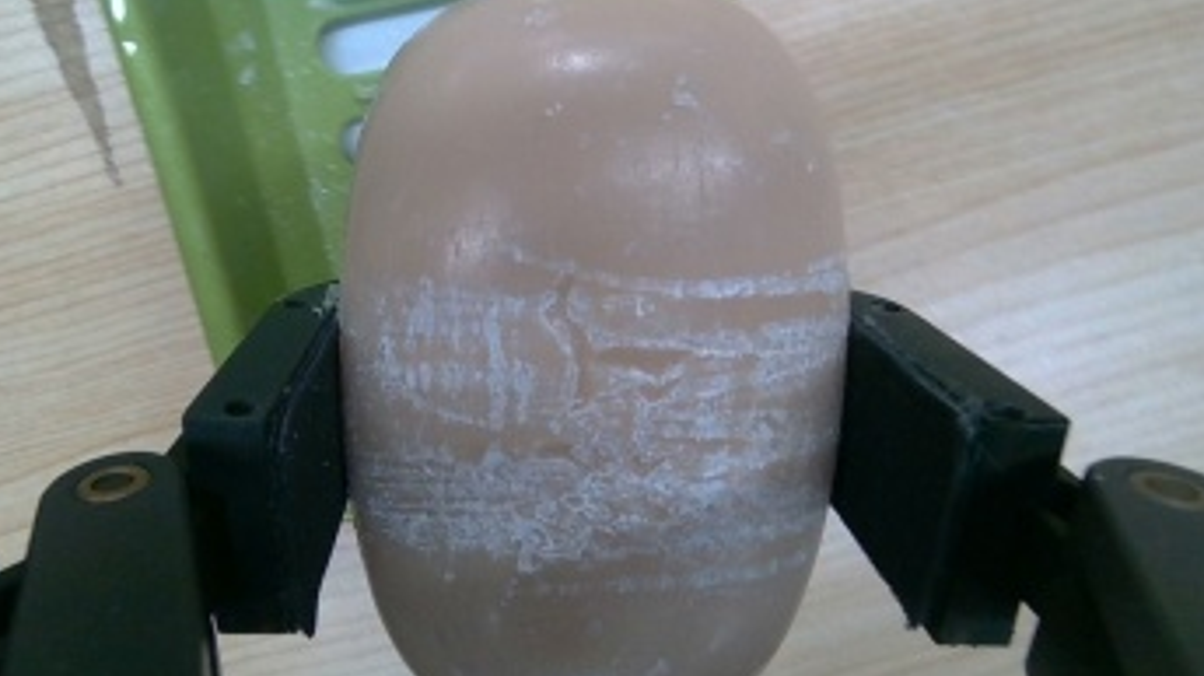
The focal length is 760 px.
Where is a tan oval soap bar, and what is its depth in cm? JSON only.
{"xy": [593, 313], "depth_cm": 6.8}
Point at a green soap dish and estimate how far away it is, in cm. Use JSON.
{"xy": [271, 1], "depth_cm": 13.4}
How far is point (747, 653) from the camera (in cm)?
8.0
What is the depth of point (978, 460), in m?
0.07
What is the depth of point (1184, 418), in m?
0.17
